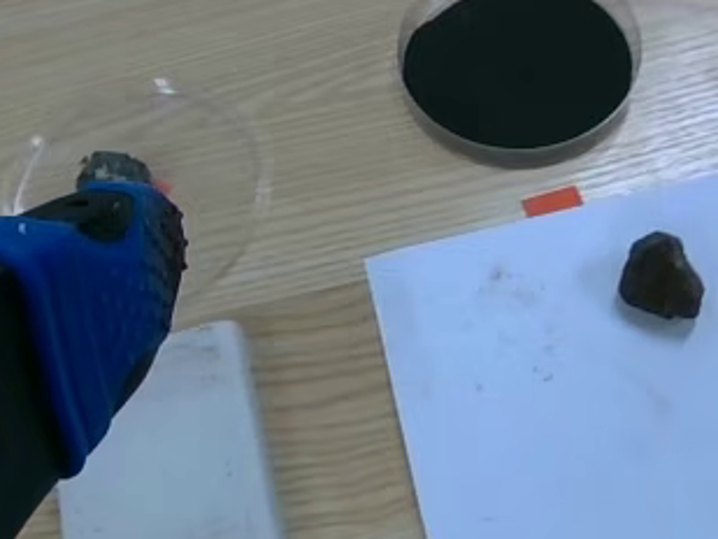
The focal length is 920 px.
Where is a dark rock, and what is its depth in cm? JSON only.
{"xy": [658, 284], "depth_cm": 28.7}
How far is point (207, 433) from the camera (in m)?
0.28
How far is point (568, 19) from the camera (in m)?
0.35
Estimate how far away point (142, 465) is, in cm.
27.3
